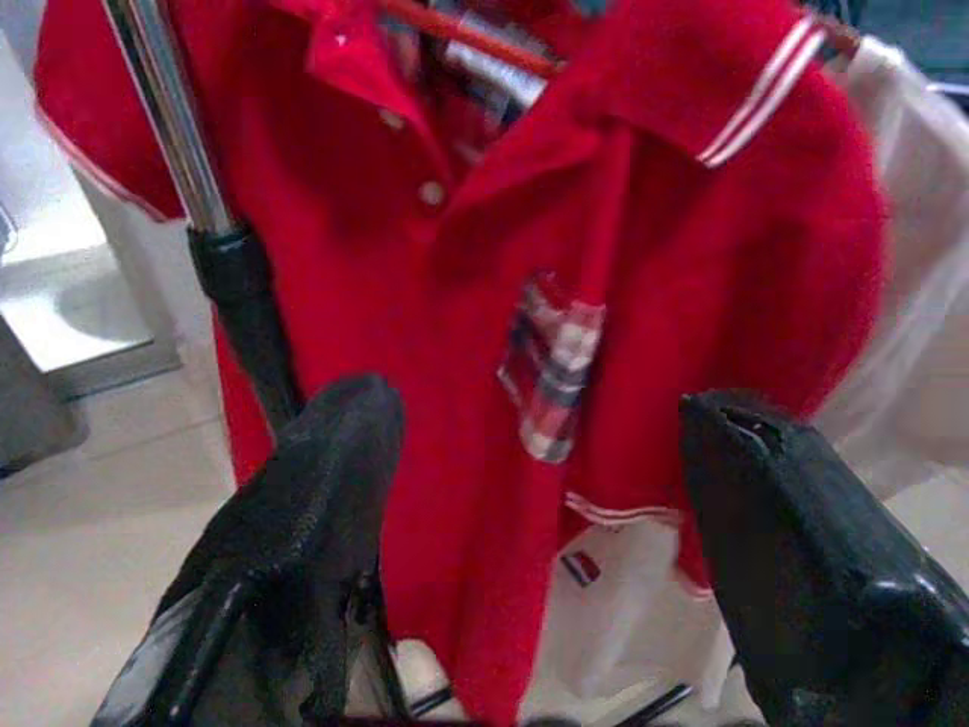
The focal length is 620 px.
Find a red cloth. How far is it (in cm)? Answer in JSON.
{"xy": [668, 238], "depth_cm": 23.1}
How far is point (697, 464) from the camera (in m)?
0.093
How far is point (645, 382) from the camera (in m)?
0.272
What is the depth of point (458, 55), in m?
0.238
